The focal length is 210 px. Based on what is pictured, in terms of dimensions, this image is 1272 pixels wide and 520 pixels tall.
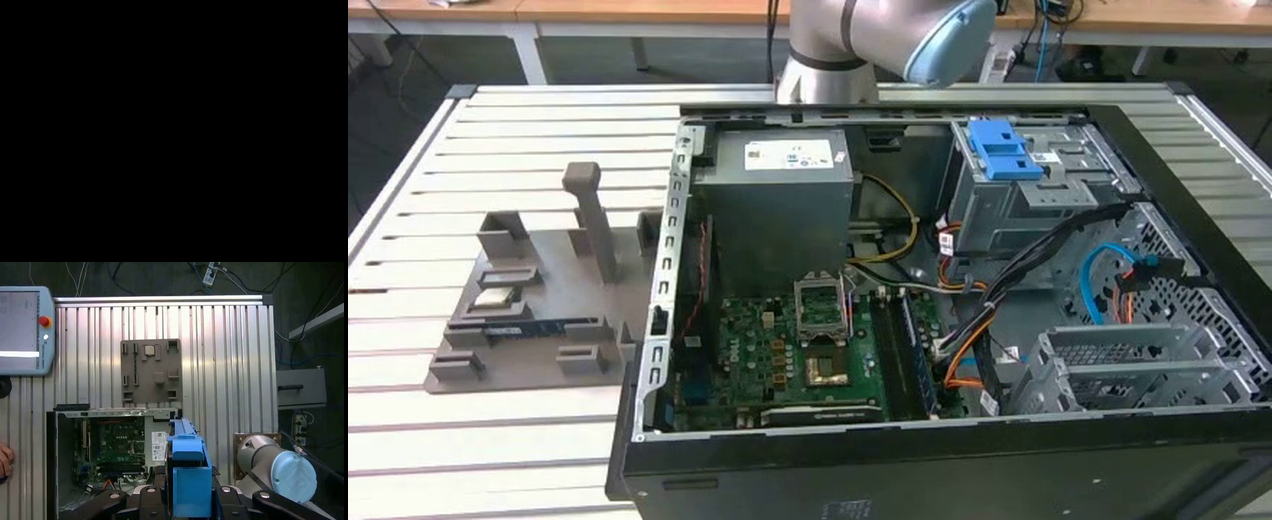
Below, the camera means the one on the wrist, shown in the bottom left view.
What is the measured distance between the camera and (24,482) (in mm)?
722

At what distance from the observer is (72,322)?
0.746 metres

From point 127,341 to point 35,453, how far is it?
500 mm

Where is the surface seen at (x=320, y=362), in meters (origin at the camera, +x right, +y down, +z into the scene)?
(1.144, -0.244, 1.617)

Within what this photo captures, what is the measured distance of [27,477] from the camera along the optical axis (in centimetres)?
72.3

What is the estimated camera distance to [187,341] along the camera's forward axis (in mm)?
752

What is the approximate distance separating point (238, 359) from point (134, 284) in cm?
122.9

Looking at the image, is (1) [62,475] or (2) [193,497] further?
(1) [62,475]

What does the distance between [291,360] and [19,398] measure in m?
1.713

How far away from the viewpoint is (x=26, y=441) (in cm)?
72.9

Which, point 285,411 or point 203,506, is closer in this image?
point 203,506

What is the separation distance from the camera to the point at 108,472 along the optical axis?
2.299ft

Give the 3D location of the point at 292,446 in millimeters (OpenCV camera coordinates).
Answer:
(906, 394, 1580)

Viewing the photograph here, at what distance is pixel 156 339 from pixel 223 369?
0.256 meters

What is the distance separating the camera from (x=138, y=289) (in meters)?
1.612

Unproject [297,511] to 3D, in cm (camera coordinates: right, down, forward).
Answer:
(5.8, 5.4, 9.7)

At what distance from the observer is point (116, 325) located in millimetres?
750

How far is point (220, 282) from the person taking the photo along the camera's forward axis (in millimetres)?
1622

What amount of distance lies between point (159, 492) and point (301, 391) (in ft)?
4.357

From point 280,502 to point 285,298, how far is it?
1.907 m

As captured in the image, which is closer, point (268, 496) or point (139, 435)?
point (268, 496)

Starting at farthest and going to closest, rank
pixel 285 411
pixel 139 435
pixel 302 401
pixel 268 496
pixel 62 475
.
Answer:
1. pixel 285 411
2. pixel 302 401
3. pixel 139 435
4. pixel 62 475
5. pixel 268 496

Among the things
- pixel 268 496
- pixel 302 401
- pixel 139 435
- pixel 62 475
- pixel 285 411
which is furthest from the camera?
pixel 285 411
